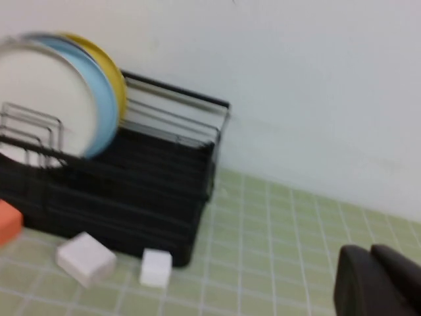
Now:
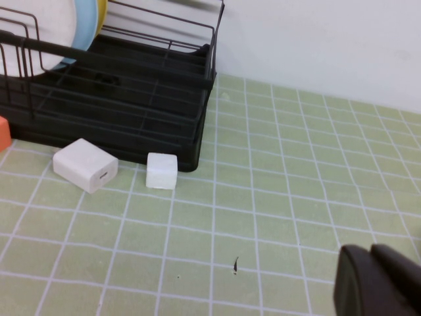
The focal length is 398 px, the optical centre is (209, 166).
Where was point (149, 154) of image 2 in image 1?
[145, 250]
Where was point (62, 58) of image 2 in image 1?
[79, 154]
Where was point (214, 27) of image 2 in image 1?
[219, 129]
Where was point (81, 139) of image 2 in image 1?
[84, 232]
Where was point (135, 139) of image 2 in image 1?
[135, 236]
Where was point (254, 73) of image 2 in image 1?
[251, 169]
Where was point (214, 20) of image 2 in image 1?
[219, 122]
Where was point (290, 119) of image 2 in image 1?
[281, 218]
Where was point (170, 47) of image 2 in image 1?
[178, 142]
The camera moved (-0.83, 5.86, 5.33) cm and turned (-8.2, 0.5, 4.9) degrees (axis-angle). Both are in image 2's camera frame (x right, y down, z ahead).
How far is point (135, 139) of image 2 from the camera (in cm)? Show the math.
In image 1: (135, 236)
Lens distortion: small
Without the rotation = (135, 236) rotated by (8.2, -0.5, -4.9) degrees = (136, 185)
Parallax in y = 185 − 139 = 46 px
Pixels from centre = 185 − 166 = 19 px
Depth = (focal length × move down − pixels from centre × move ahead) / parallax = (398 × 5.86 − 19 × 5.33) / 46 = (2332.28 − 101.27) / 46 = 2231.01 / 46 = 48.5 cm
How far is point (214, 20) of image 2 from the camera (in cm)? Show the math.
In image 1: (219, 122)
Lens distortion: small
Without the rotation = (219, 122) rotated by (8.2, -0.5, -4.9) degrees = (209, 63)
Parallax in y = 63 − 20 = 43 px
Pixels from centre = 63 − 166 = -103 px
Depth = (focal length × move down − pixels from centre × move ahead) / parallax = (398 × 5.86 − (-103) × 5.33) / 43 = (2332.28 − (-548.99)) / 43 = 2881.27 / 43 = 67.0 cm
